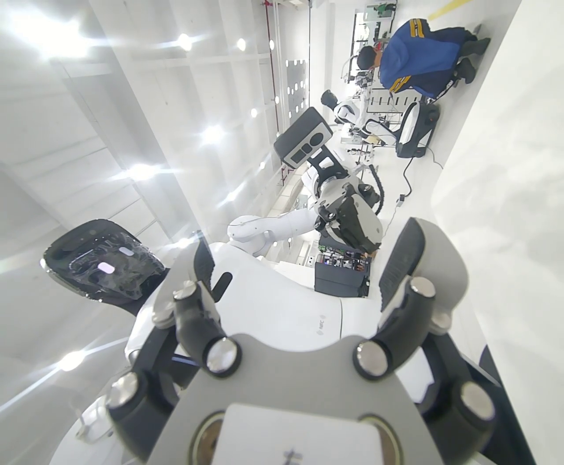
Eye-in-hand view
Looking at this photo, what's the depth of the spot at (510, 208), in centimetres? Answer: approx. 30.7 cm
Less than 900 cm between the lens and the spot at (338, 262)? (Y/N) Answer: Y
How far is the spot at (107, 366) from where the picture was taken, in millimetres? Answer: approx. 3363 mm
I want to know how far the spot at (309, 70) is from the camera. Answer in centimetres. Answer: approx. 634.3 cm
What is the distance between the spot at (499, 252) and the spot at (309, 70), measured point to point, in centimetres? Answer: approx. 771.0 cm
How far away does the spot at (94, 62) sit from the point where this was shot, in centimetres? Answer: approx. 287.2 cm
